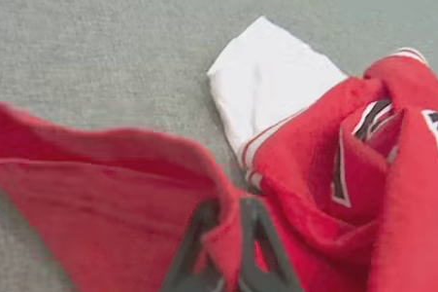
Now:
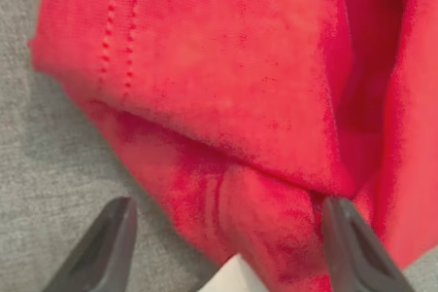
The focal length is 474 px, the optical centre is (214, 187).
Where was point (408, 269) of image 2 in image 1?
out of view
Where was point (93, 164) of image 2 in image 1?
out of view
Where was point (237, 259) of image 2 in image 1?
out of view
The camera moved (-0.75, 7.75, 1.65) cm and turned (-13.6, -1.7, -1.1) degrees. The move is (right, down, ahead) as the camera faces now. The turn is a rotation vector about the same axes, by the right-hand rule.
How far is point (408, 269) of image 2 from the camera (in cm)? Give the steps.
In image 1: out of view, so can't triangulate
Depth ~ 16.6 cm
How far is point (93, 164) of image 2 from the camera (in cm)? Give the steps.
In image 1: out of view, so can't triangulate
Depth ~ 12.1 cm
